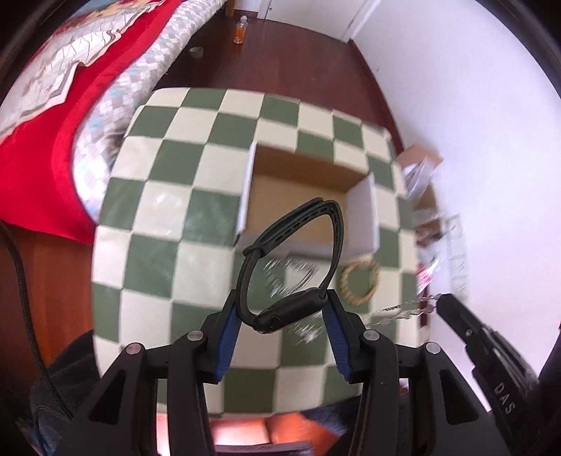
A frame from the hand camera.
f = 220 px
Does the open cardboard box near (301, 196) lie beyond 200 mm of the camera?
Yes.
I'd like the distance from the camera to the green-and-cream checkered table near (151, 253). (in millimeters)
Approximately 242 mm.
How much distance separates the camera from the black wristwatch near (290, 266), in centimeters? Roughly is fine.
Approximately 29 cm.
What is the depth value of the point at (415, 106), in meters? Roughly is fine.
Approximately 0.87 m.
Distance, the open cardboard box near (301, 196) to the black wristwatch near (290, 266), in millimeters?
Approximately 107 mm.
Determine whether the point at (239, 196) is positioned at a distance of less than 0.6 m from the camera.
Yes.
